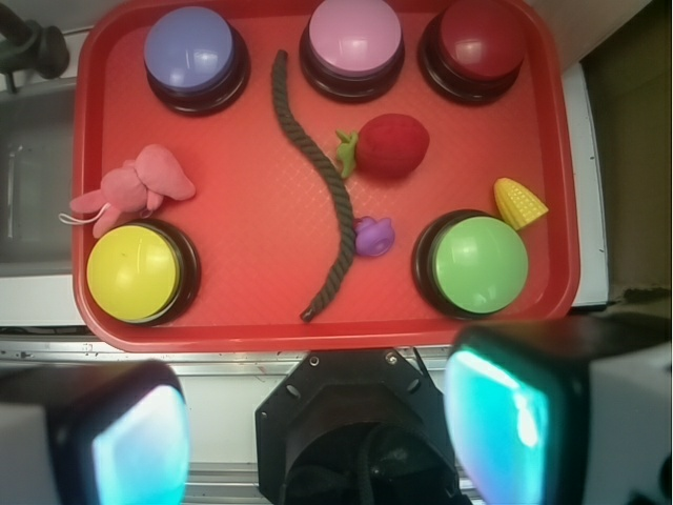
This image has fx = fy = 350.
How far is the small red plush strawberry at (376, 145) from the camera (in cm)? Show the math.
Real span: about 6.6 cm
Opposite edges: (338, 146), (428, 145)
Apparent span = sqrt((428 - 338)^2 + (146 - 145)^2) = 90 px
Depth = focal length * real span / apparent span = 350 * 6.6 / 90 = 25.7 cm
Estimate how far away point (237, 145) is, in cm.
28.7
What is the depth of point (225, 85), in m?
0.27
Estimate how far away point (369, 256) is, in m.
0.27
